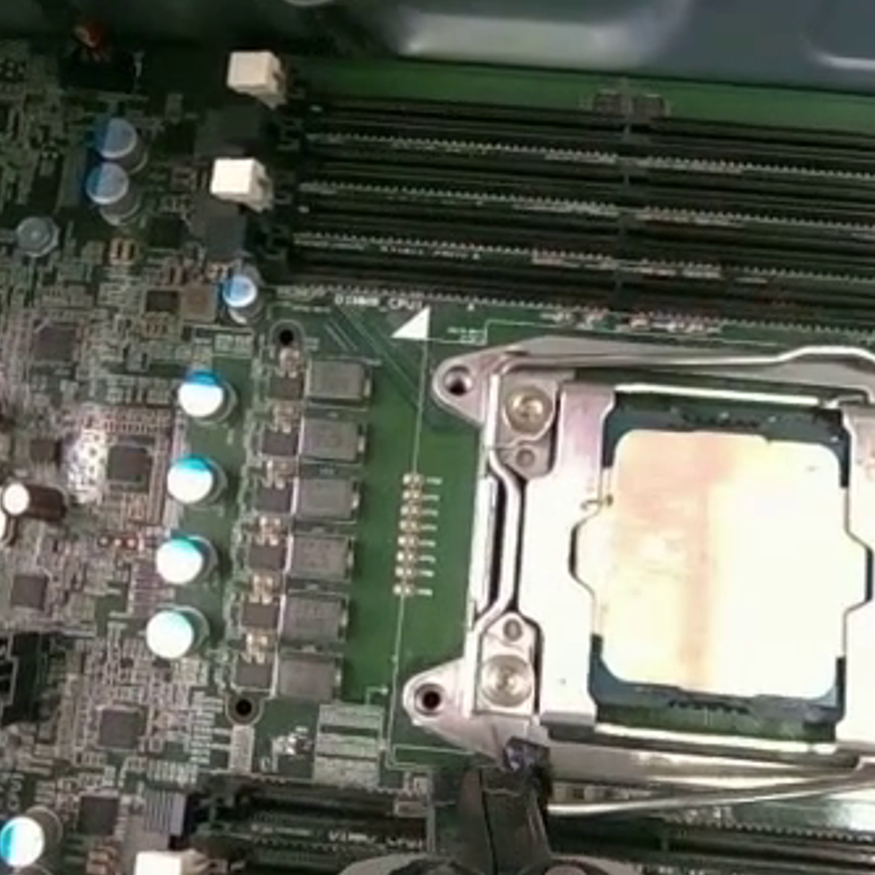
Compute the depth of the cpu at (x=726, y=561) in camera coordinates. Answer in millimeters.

Roughly 175 mm from the viewpoint.

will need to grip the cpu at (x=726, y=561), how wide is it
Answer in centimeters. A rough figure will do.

I'd put it at 5 cm.

